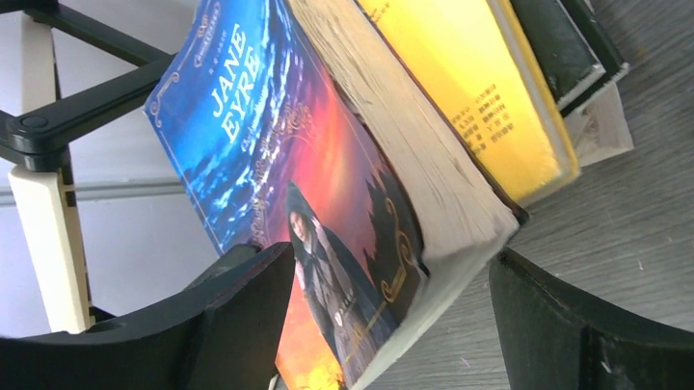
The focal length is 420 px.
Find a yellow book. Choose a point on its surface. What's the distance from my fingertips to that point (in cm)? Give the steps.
Where the fingertips would meet: at (389, 253), depth ≈ 14.9 cm
Yellow book: at (438, 10), depth ≈ 12.8 cm
Ahead = object depth - fingertip depth = 12.8 - 14.9 = -2.1 cm
Right of the fingertips ≈ 1.5 cm
Down from the fingertips ≈ -7.8 cm
Distance = √(ahead² + right² + down²) = √((-2.1)² + 1.5² + (-7.8)²) = 8.2 cm
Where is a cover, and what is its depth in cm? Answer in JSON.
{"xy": [279, 161], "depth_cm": 17.6}
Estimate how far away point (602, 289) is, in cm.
20.0
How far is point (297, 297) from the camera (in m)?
0.17
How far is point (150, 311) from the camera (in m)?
0.09
